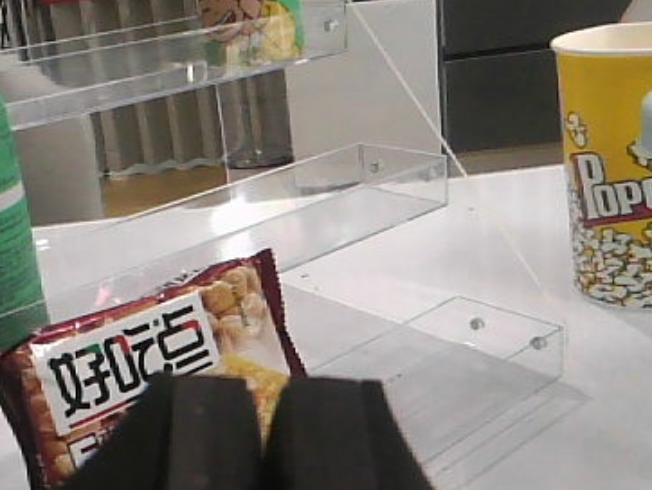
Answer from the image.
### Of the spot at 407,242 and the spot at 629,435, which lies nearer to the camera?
The spot at 629,435.

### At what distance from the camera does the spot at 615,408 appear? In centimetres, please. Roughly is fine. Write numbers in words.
Fifty-one centimetres.

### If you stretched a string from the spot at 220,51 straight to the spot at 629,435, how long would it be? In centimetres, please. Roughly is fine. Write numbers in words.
Thirty-one centimetres.

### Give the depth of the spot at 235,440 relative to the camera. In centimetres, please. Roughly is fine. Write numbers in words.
Ten centimetres.

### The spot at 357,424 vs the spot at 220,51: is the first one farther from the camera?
No.

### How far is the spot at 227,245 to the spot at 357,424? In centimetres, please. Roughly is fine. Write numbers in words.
Thirty-four centimetres.

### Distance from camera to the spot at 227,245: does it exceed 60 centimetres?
No.

